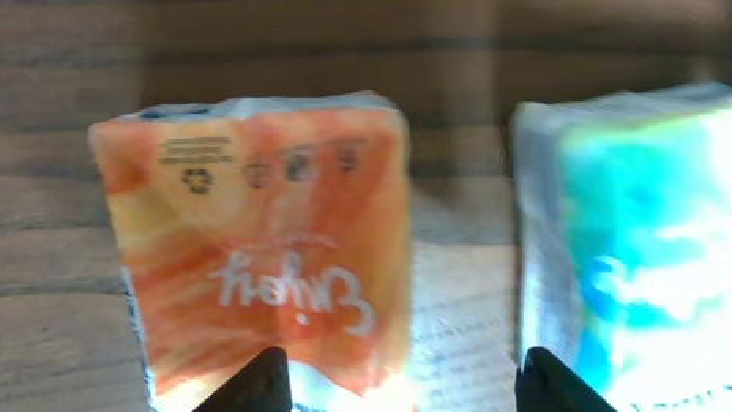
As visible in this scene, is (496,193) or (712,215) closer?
(712,215)

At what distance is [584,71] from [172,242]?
99 millimetres

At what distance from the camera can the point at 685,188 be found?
9.4 cm

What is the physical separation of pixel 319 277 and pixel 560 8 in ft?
0.271

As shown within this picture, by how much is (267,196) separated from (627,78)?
0.305 ft

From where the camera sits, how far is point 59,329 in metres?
0.119

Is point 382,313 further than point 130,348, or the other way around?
point 130,348

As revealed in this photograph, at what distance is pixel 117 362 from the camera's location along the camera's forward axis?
4.84 inches

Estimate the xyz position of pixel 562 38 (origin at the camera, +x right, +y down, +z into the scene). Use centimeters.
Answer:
(4.7, -4.0, 11.7)

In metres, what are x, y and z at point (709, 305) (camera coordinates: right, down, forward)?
(0.071, 0.021, 0.101)

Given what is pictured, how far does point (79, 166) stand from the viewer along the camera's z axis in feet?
0.363

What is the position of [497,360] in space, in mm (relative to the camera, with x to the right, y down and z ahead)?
(36, 42, 138)

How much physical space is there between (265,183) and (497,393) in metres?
0.094

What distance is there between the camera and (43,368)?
0.397 ft

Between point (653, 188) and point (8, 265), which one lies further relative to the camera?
point (8, 265)

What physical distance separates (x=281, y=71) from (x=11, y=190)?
0.061 m

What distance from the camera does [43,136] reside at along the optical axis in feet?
0.355

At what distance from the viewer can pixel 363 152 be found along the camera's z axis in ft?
0.282

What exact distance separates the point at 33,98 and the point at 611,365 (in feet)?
0.423

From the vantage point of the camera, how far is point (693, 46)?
0.400 feet

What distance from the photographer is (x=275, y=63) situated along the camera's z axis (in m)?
0.110
